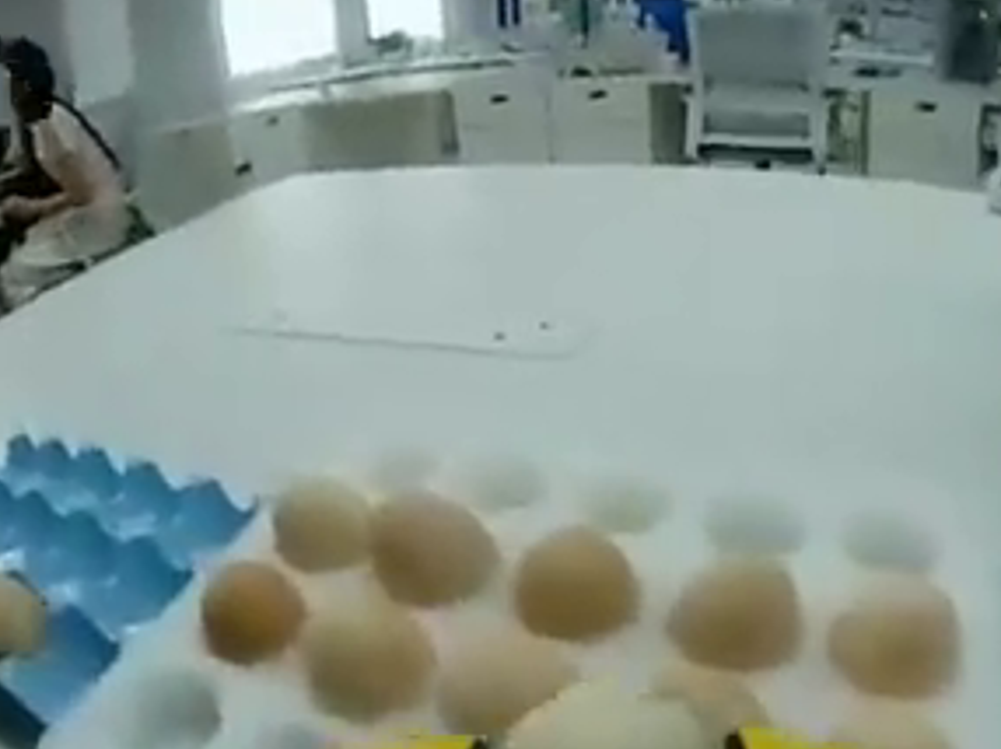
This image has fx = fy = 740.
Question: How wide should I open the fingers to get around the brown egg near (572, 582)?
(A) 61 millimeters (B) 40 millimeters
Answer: B

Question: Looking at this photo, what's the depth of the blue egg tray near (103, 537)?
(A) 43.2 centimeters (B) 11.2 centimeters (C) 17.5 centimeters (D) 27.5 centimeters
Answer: D

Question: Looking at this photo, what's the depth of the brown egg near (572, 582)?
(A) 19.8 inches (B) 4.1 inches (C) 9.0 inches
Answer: C

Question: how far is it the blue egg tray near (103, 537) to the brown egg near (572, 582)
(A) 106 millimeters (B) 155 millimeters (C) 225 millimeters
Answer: C

